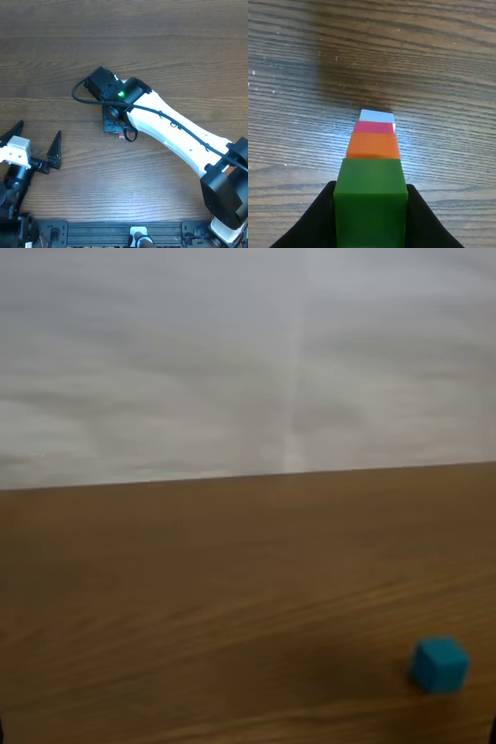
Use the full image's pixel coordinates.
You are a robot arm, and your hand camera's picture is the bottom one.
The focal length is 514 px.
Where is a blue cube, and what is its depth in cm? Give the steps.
Position in the image: (438, 662)
Opposite edges: (409, 665), (468, 665)
Apparent span = 468 - 409 = 59 px
Real span ≈ 3.8 cm
Depth = focal length · real span / apparent span = 514 · 3.8 / 59 = 33.1 cm
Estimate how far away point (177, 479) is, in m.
0.658
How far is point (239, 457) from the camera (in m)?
0.666
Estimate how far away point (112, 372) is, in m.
0.573
